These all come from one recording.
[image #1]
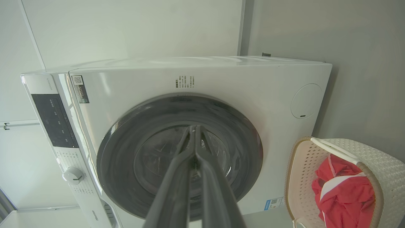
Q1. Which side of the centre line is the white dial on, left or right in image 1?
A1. left

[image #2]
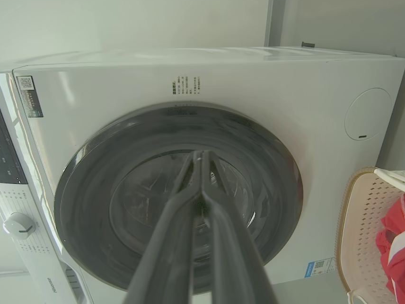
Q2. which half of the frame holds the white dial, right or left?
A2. left

